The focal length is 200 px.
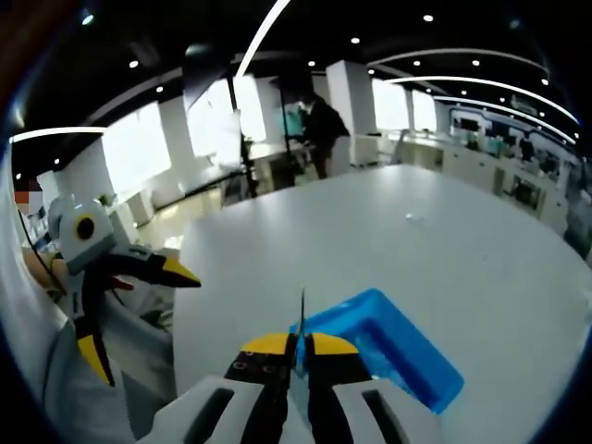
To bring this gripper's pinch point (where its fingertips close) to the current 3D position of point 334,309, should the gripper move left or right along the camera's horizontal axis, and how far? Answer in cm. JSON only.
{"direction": "right", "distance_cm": 3.8}

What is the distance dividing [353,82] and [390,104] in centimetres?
137.9

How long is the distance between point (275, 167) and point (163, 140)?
8.413ft

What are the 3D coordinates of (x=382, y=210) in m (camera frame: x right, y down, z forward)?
(0.239, -0.074, 0.519)

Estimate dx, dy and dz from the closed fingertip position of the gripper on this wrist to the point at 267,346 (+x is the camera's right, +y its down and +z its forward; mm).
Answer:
(-19, -9, -43)

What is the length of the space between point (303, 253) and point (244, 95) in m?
4.013

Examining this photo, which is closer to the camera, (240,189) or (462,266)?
(462,266)

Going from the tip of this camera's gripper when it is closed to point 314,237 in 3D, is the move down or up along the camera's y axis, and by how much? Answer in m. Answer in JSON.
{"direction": "up", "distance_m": 0.060}

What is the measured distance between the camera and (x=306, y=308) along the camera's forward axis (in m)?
0.284

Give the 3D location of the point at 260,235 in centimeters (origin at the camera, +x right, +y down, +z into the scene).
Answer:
(-9.6, -0.2, 49.1)

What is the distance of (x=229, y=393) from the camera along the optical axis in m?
0.047

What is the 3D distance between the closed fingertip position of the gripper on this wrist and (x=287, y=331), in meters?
0.147

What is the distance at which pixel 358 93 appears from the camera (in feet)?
9.444

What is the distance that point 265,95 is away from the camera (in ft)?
10.450

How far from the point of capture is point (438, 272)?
11.47 inches

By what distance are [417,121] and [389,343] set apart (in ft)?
18.533

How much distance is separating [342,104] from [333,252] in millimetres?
3792

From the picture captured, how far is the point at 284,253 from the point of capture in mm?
409

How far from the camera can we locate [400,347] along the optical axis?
7.33 inches

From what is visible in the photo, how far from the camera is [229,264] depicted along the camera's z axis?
404 millimetres

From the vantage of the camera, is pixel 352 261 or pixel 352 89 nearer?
pixel 352 261

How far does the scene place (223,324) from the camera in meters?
0.271

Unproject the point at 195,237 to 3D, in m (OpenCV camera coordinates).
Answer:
(-0.309, 0.003, 0.534)

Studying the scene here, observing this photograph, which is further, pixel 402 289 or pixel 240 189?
pixel 240 189

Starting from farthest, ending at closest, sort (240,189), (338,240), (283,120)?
(240,189)
(283,120)
(338,240)

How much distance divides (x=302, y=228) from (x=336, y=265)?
16.3cm

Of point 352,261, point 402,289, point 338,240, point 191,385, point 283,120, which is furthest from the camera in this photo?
point 283,120
